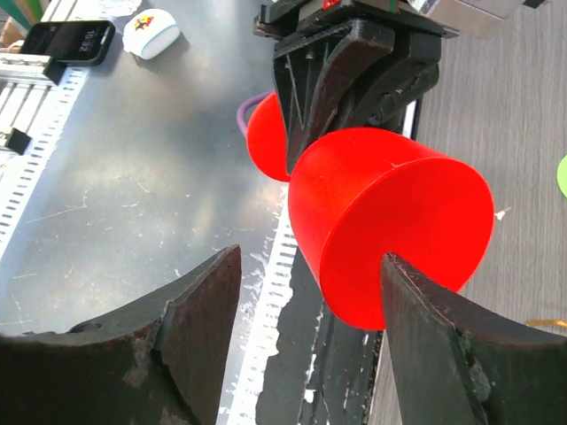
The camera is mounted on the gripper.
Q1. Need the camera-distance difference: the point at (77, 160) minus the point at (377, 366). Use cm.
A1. 15.6 cm.

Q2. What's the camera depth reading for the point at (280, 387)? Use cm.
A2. 38.0 cm.

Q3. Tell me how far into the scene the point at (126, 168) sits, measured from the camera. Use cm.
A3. 50.5 cm.

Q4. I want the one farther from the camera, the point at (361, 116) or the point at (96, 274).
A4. The point at (96, 274).

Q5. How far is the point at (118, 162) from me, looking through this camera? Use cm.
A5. 51.1 cm.

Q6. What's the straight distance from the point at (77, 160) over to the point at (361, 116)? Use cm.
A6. 43.5 cm.

